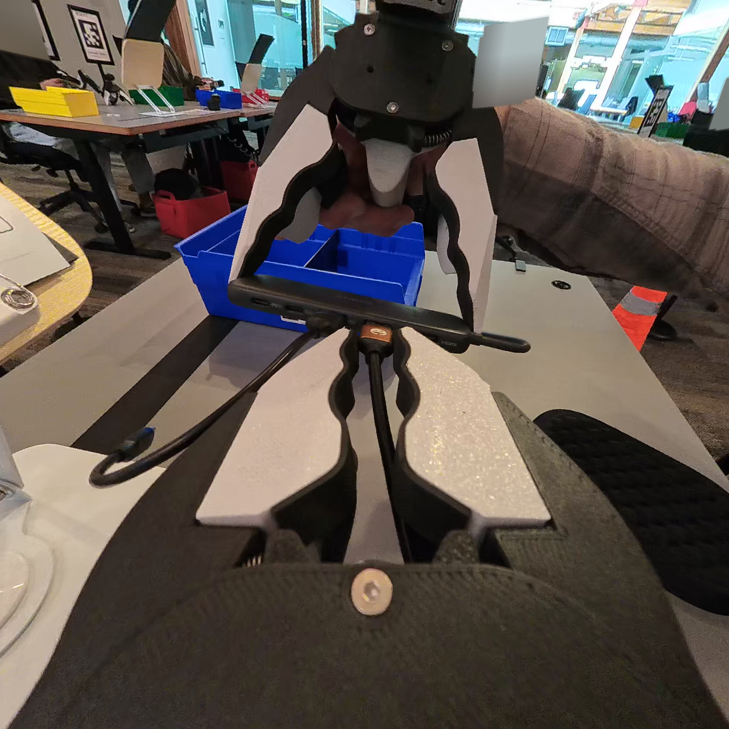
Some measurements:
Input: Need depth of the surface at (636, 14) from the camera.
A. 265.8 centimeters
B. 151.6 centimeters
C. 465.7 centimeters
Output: C
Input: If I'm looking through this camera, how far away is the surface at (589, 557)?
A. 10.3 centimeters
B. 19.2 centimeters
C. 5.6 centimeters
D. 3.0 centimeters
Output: C
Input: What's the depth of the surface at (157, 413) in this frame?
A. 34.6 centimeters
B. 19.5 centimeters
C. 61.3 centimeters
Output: A
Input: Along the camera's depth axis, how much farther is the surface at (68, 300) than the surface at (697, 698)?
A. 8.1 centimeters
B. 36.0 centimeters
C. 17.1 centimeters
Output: C
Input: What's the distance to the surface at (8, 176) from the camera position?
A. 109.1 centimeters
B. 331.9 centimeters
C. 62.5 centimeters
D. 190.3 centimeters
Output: B
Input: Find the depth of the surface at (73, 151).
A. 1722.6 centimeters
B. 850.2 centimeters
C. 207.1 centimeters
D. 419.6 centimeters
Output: C
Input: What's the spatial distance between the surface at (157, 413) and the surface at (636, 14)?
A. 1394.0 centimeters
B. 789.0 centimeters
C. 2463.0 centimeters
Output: B
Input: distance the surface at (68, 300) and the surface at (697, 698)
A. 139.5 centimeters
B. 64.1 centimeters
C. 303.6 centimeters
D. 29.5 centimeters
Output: D
